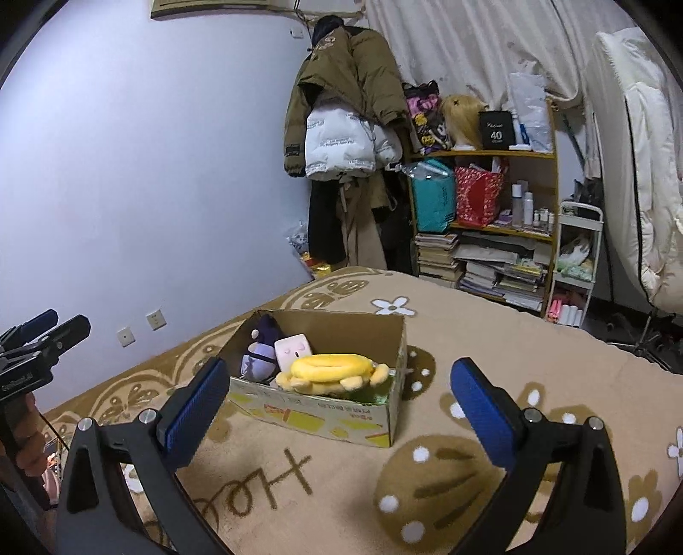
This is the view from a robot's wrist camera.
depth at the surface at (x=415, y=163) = 106.9 centimetres
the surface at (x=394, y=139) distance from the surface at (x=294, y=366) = 110.0 centimetres
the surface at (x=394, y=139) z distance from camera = 103.2 centimetres
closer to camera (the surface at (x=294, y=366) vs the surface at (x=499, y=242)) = the surface at (x=294, y=366)
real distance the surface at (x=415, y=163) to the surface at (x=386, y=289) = 73.9 centimetres
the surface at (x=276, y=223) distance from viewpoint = 140.4 centimetres
